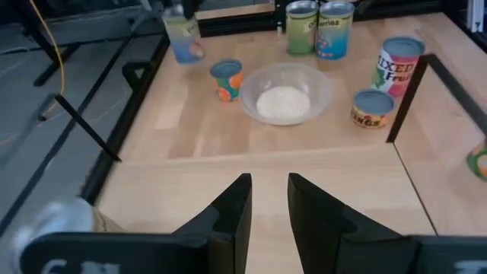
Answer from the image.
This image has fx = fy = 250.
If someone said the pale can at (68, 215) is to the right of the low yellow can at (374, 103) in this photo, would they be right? no
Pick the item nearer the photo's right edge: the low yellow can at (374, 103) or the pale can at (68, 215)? the low yellow can
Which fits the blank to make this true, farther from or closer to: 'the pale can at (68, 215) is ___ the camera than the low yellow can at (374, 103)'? closer to
